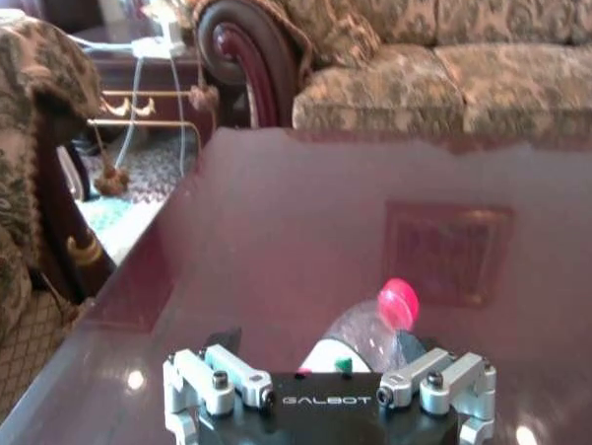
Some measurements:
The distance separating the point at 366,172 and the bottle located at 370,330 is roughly 33.0 cm.
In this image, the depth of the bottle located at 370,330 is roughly 25.7 cm.
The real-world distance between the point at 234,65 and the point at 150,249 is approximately 76.0 cm.
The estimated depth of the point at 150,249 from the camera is 43.7 cm.
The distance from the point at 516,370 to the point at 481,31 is 144.3 cm.
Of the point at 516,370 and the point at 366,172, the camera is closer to the point at 516,370.
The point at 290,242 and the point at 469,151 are 38.1 cm apart.
